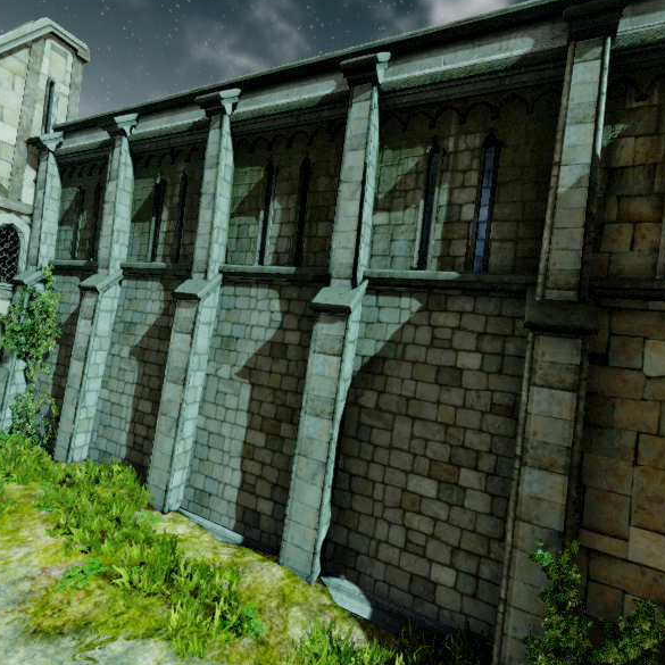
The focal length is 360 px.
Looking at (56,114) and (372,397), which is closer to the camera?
(372,397)

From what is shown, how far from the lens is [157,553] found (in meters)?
6.05

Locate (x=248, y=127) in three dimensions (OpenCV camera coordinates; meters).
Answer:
(-1.96, -4.79, 8.48)

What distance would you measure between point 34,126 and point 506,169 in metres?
14.5

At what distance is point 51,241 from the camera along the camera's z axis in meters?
12.0

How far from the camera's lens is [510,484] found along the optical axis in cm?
524

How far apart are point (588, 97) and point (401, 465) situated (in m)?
6.44

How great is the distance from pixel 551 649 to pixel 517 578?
77 centimetres

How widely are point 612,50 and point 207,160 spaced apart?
7.84 meters

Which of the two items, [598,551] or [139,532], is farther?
[139,532]

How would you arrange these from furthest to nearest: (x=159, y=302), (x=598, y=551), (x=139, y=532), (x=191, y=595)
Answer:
(x=159, y=302)
(x=139, y=532)
(x=191, y=595)
(x=598, y=551)

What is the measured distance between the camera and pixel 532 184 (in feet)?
19.5

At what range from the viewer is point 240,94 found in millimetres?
8628

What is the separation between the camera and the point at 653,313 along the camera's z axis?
5195 millimetres

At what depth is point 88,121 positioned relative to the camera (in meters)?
11.2

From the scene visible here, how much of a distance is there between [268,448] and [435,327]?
419 cm

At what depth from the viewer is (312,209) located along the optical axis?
25.6 feet

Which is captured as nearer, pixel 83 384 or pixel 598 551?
pixel 598 551

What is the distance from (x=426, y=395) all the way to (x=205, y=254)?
5915mm

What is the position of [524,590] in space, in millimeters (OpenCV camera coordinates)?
(2649, 3549, 5024)

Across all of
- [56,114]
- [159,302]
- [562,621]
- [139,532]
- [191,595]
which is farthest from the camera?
[56,114]

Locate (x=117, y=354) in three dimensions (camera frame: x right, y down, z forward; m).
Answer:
(-5.91, 0.59, 10.05)

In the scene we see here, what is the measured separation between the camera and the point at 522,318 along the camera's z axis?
5.89m
